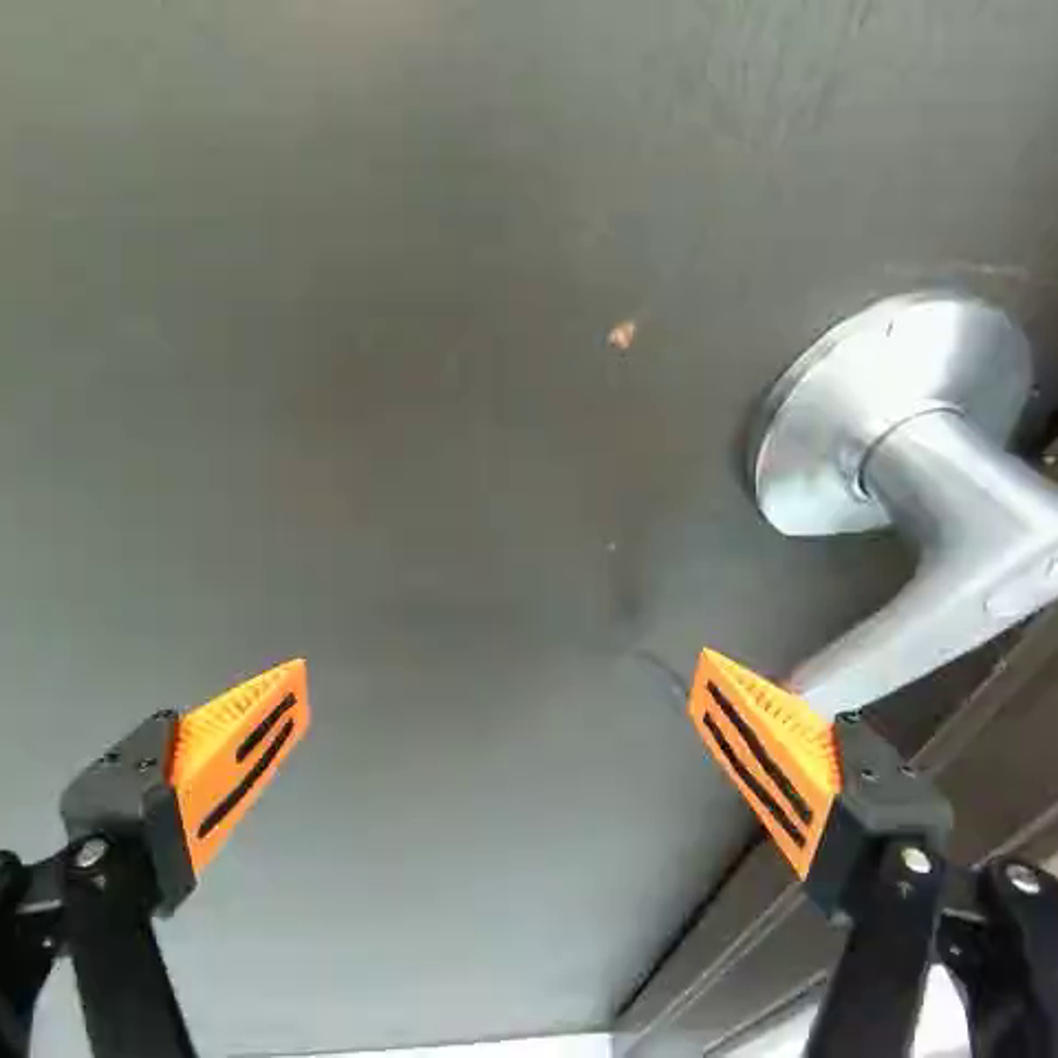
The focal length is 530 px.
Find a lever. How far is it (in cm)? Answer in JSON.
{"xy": [970, 538], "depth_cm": 12.5}
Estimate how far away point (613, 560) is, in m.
0.202
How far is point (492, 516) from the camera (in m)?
0.186
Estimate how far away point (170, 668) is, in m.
0.223
